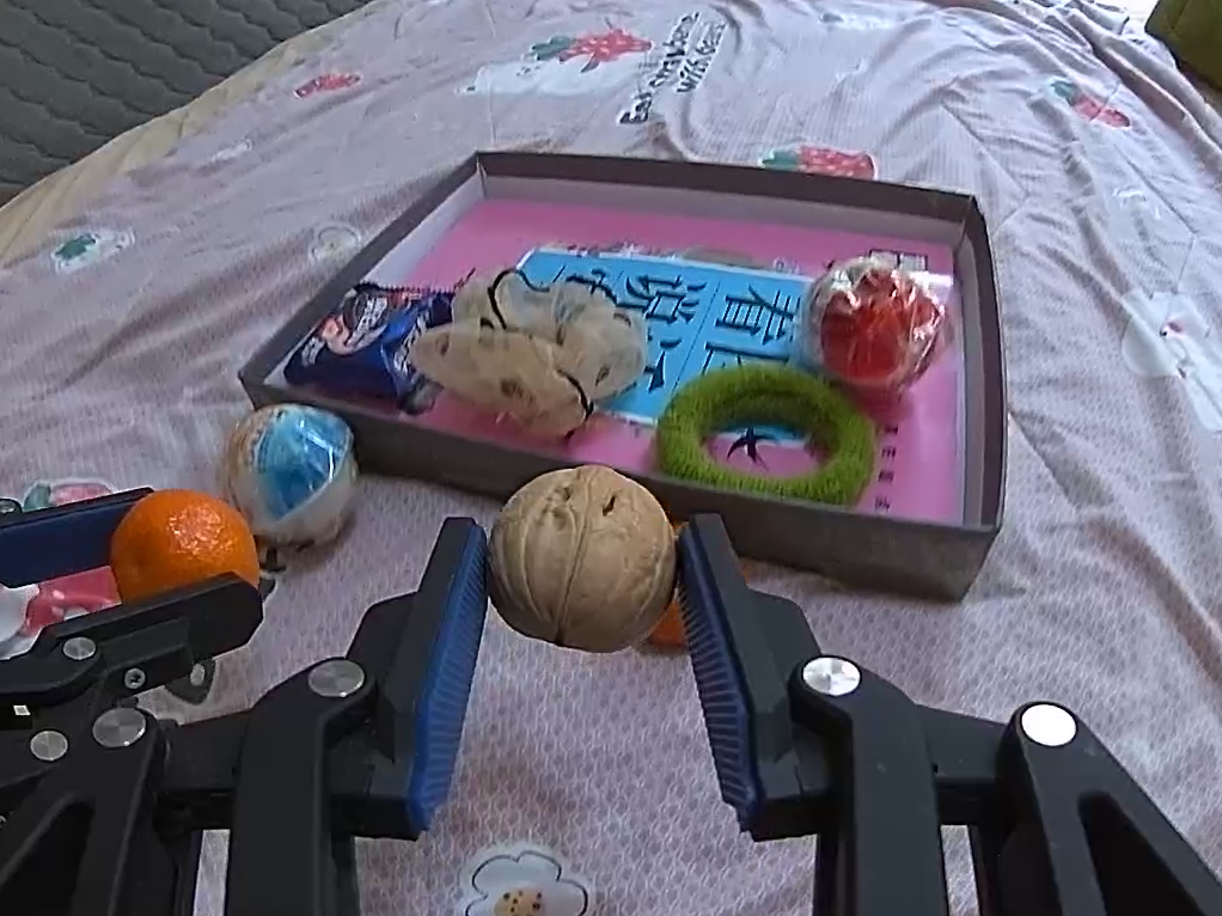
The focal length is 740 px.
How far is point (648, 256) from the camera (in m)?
0.382
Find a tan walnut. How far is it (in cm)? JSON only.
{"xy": [580, 560], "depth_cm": 10.9}
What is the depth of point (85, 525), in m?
0.154
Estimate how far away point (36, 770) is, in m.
0.053
